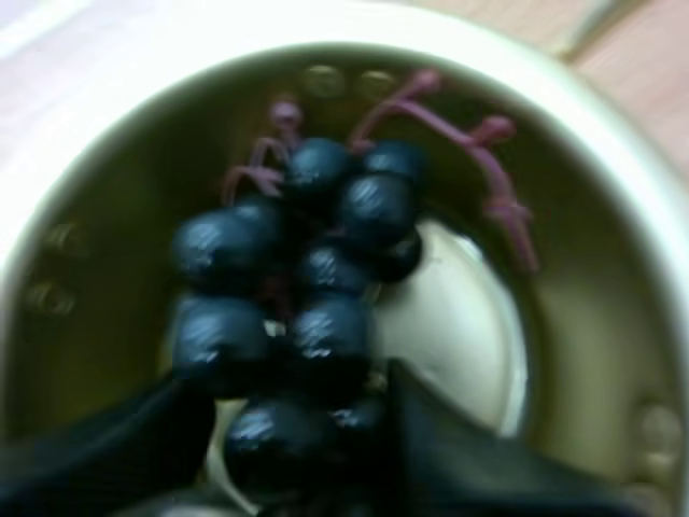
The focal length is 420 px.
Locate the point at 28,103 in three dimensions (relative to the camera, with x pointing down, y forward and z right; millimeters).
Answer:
(-67, 175, -135)

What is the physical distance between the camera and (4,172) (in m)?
0.17

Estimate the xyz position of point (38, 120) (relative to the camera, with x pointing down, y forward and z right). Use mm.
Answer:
(-60, 173, -129)

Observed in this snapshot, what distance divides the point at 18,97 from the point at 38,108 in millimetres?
11

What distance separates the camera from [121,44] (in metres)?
0.17

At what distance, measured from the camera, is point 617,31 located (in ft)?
0.48

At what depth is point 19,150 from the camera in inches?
6.75

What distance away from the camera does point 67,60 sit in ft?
0.58

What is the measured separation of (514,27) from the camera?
0.499 feet

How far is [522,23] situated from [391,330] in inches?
4.81

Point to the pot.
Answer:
(587,323)

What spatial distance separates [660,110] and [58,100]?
22.9 centimetres

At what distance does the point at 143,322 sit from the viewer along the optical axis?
0.14m

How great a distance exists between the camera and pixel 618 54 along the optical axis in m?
0.14

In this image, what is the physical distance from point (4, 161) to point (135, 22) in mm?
79
